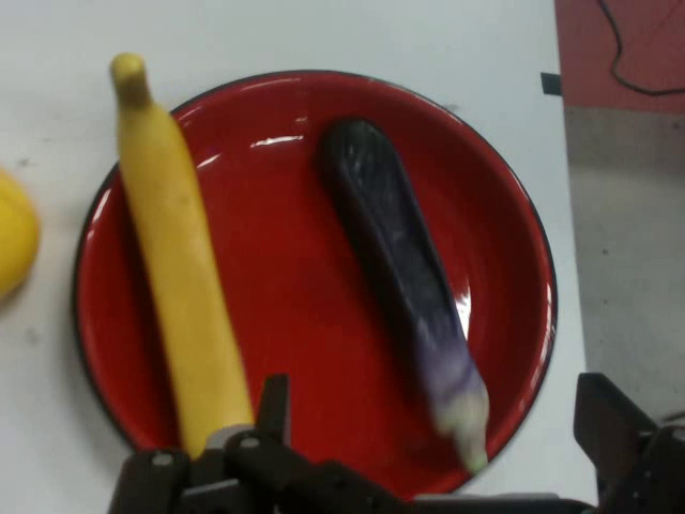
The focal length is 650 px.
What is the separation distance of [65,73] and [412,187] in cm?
21.8

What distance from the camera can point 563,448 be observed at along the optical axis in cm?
33.2

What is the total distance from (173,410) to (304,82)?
190mm

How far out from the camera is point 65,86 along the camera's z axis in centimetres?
38.6

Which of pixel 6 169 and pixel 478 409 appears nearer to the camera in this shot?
pixel 478 409

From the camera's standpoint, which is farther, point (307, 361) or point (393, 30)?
point (393, 30)

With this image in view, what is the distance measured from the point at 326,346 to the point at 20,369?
0.152 m

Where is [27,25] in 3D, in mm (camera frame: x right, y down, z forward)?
(-193, -141, 399)

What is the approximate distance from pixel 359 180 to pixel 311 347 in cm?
9.2

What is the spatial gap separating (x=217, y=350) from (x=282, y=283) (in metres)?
0.070

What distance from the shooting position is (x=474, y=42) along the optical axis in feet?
1.386

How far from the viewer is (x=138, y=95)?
30.4 centimetres

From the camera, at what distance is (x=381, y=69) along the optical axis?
1.341 feet

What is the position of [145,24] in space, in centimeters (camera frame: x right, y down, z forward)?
(-12.3, -14.4, 40.6)

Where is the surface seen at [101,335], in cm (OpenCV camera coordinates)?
(-11.3, 3.7, 30.6)

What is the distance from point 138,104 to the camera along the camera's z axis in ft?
1.008

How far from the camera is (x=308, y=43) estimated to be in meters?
0.411

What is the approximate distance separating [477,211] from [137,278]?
189 millimetres

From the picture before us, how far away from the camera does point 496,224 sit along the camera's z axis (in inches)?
14.43

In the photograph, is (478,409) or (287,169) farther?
(287,169)

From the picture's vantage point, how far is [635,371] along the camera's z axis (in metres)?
0.942
